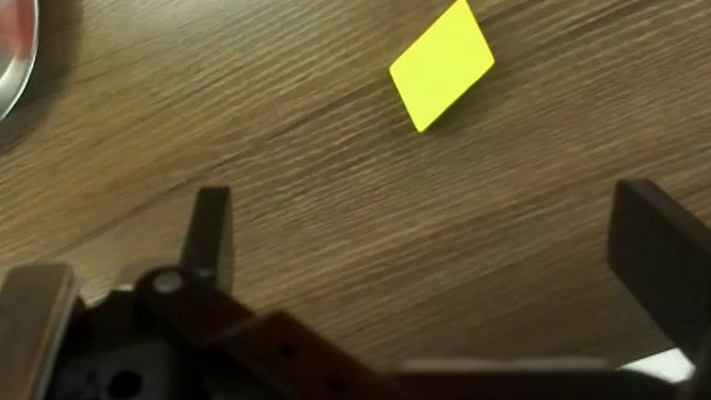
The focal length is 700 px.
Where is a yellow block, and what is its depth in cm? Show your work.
Position in the image: (445, 61)
Opposite edges: (403, 101), (479, 29)
Span in pixels = sqrt((479 - 403)^2 + (101 - 29)^2) = 105 px
Actual span: about 4.4 cm
Distance from the camera = focal length * actual span / span in pixels = 700 * 4.4 / 105 = 29.3 cm
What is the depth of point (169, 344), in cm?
10.7
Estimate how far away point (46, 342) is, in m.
0.098
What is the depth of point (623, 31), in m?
0.297
